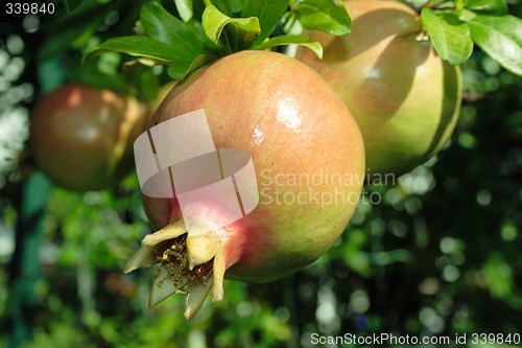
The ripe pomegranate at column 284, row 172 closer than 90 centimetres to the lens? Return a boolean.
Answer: True
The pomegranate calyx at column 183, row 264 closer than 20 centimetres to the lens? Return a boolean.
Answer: False
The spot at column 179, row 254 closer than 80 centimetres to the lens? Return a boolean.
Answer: True
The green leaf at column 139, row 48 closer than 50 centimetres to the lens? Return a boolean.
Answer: True
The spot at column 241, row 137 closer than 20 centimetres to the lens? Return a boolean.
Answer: False
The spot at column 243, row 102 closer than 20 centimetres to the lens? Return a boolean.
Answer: False
